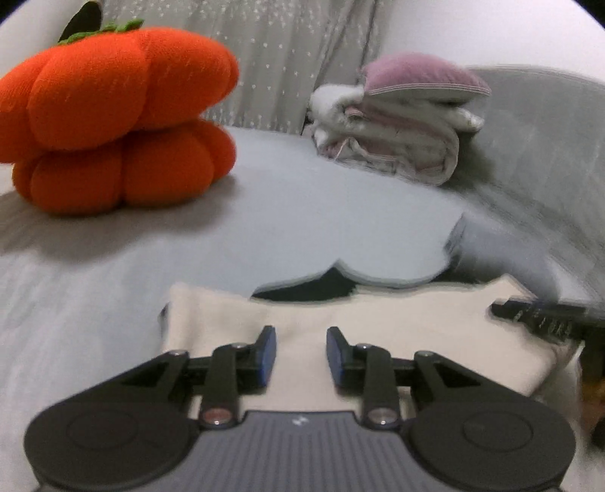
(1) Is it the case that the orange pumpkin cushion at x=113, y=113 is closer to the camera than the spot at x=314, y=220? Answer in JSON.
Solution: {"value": true}
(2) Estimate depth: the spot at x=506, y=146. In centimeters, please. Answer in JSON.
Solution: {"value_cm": 69.0}
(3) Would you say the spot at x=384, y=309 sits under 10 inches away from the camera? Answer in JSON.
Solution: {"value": true}
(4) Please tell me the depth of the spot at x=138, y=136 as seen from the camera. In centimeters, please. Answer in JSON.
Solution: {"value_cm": 24.6}
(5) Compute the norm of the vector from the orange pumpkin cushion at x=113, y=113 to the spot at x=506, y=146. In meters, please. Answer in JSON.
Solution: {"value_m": 1.021}
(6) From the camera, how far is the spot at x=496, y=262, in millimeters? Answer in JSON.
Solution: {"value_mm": 304}
